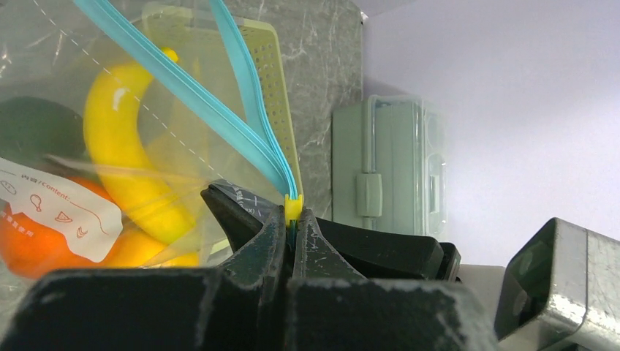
1. Checking: how far is the point at (455, 232) from my camera right now?
765 millimetres
2. What's the depth to the point at (314, 51)?
699 millimetres
3. Which one is less deep in the scene, the point at (567, 295) or the point at (497, 149)?
the point at (567, 295)
4. Depth reading at the point at (528, 107)?
672 millimetres
5. Which one is farther, camera-wise: the point at (596, 273) or the point at (569, 25)?
the point at (569, 25)
6. What is the direct line distance between the point at (569, 25) and the point at (567, 295)?
777 millimetres
7. The point at (596, 273) and the point at (497, 149): distance?
703 millimetres
